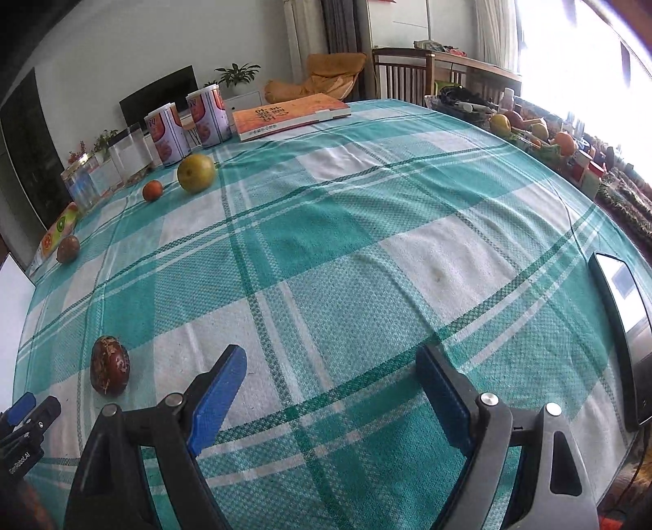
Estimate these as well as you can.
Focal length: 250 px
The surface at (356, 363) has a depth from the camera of 5 inches.
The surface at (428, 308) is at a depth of 5 inches.
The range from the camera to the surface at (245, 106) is 79 inches.
